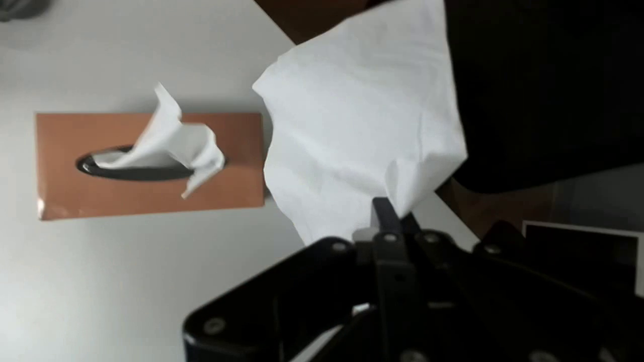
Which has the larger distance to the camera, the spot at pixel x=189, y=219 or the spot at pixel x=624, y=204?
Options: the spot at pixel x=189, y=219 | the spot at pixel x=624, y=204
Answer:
the spot at pixel x=624, y=204
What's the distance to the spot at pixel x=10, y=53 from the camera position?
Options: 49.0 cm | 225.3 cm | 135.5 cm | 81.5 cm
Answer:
49.0 cm
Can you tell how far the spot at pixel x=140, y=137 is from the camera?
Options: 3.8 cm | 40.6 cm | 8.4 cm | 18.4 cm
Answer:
40.6 cm
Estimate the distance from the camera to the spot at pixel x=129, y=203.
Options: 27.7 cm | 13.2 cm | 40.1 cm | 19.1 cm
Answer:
40.1 cm
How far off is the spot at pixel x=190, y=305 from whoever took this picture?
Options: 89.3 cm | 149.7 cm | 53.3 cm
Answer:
53.3 cm
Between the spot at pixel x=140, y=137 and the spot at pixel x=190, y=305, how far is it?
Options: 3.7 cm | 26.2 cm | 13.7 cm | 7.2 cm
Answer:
26.2 cm
